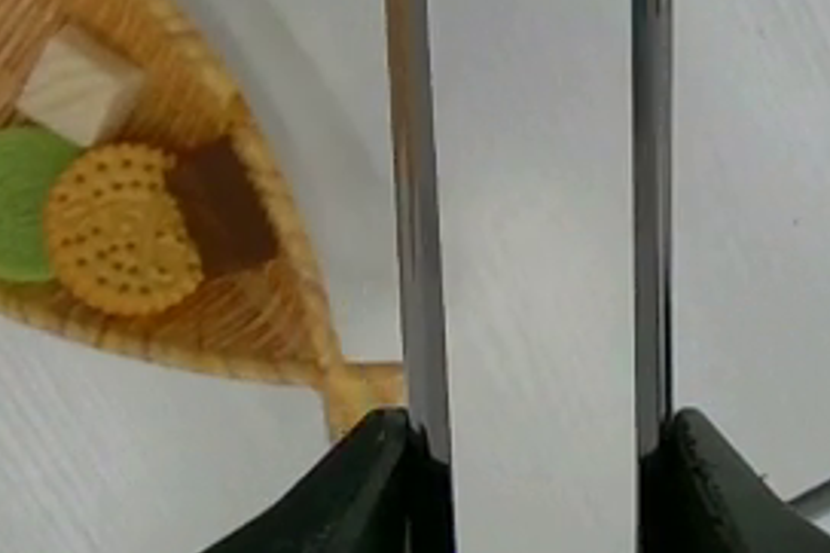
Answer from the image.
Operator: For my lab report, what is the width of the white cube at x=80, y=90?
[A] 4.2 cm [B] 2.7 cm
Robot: [B]
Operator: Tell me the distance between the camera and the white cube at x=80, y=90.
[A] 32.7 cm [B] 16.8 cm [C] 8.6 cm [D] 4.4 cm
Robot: [A]
